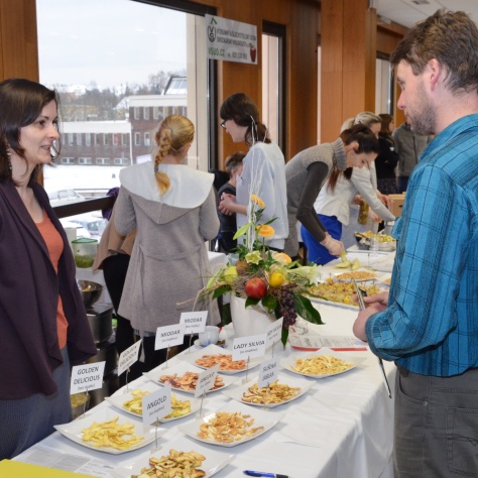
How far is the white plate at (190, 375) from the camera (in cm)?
215.0
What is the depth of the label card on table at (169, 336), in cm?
205.9
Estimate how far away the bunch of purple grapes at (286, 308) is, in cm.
229.1
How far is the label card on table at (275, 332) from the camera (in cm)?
218.6
